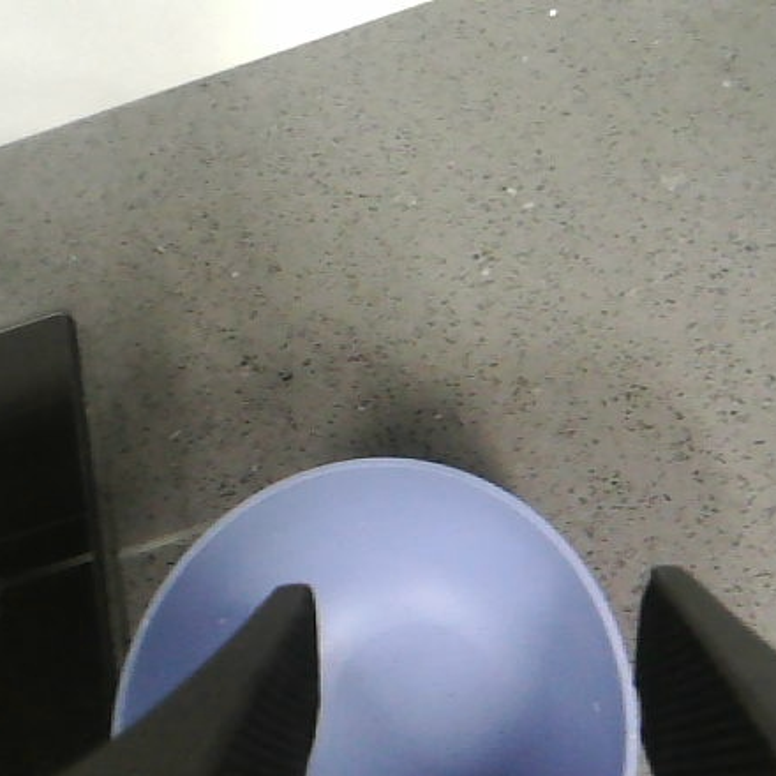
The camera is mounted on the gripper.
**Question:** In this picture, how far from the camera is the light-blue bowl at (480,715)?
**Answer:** ~30.3 centimeters.

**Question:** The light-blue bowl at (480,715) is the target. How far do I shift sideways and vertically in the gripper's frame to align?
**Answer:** 0.1 centimeters right and 13.7 centimeters down.

